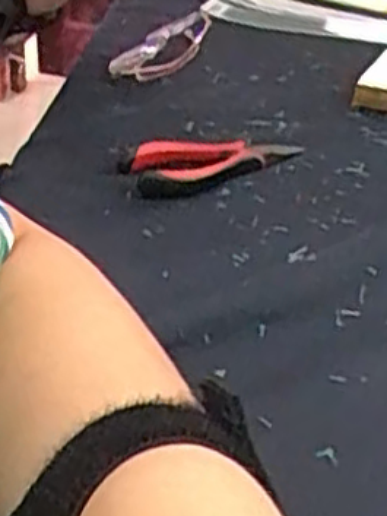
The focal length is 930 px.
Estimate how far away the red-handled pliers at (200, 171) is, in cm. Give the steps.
Edge pixels: (130, 153), (303, 152)
Actual size parallel to the image plane ≈ 10.5 cm
Size in pixels = √((303 - 130)² + (153 - 152)²) = 173 px
Depth = focal length × actual size / size in pixels = 930 × 10.5 / 173 = 56.4 cm
